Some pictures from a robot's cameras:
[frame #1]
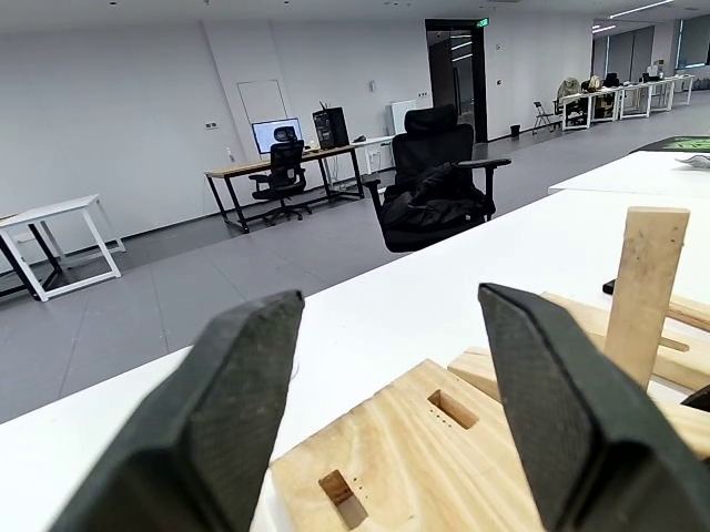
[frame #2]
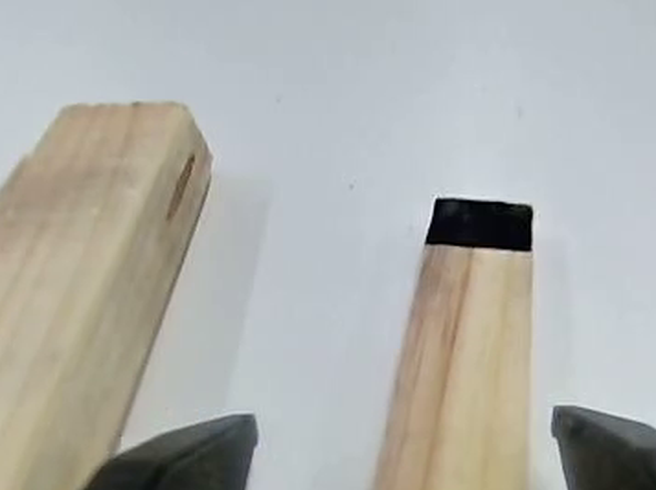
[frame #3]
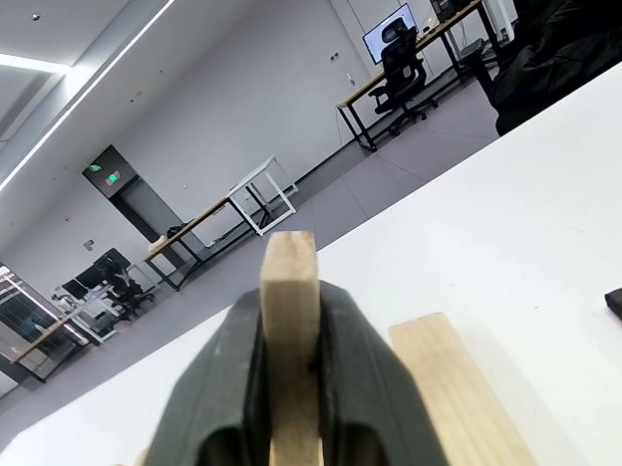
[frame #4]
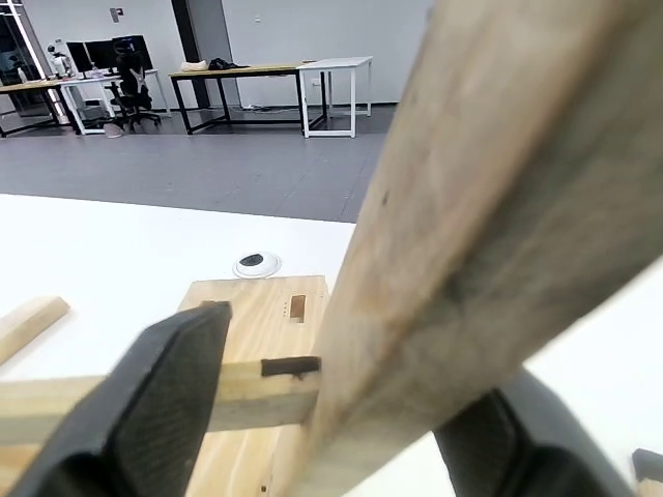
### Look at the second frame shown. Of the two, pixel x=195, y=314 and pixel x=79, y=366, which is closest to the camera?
Pixel x=79, y=366.

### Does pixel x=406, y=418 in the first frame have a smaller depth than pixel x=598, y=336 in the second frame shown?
No.

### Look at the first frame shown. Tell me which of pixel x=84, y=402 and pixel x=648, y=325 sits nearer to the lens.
Pixel x=648, y=325.

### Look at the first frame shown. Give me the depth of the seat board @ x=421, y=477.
7.1 inches.

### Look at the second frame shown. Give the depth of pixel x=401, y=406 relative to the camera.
4.2 inches.

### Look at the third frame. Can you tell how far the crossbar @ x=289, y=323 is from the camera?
2.6 inches.

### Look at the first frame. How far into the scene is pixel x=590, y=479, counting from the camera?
2.1 inches.

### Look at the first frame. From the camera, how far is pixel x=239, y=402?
2.5 inches.

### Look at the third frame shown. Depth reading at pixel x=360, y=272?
13.6 inches.

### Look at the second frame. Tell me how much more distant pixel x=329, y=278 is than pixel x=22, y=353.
1.4 inches.

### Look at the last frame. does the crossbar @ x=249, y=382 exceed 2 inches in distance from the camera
Yes.

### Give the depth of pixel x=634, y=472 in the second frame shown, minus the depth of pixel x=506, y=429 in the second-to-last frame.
-3.1 inches.

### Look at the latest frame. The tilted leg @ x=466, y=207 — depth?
1.7 inches.

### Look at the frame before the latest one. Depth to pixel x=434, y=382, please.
6.7 inches.

